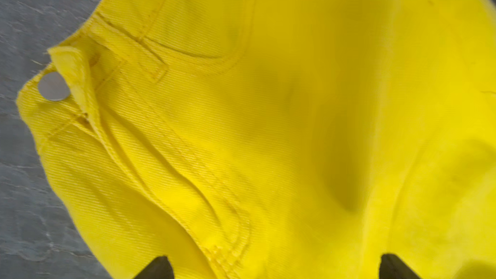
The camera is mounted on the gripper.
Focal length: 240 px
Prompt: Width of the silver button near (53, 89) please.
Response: The silver button near (53, 89): about 1.5 centimetres.

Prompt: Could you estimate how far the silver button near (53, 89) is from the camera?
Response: Its depth is about 13.9 centimetres.

